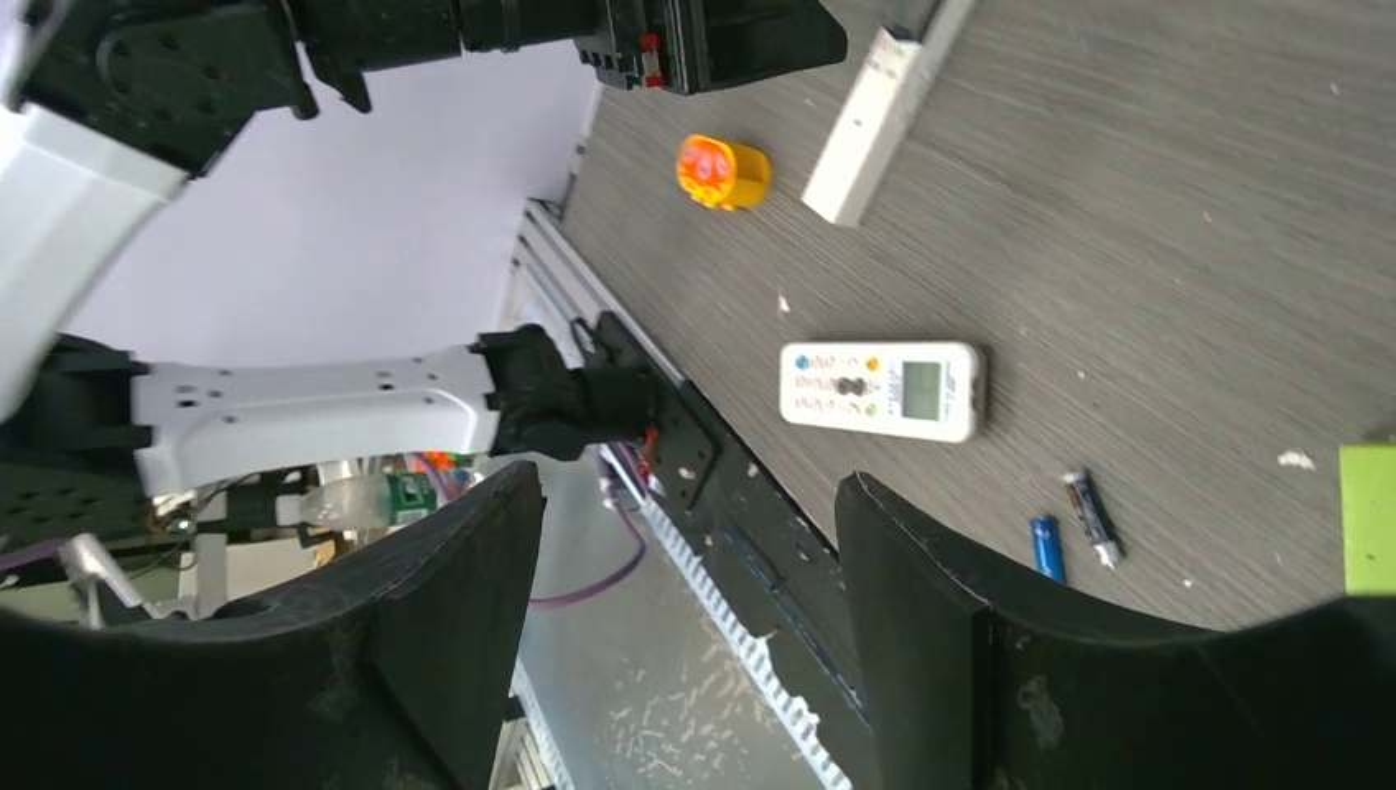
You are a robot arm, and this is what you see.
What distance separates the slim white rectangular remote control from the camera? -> 38 cm
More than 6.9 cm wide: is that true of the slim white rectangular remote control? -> No
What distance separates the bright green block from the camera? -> 23 cm
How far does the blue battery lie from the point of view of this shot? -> 33 cm
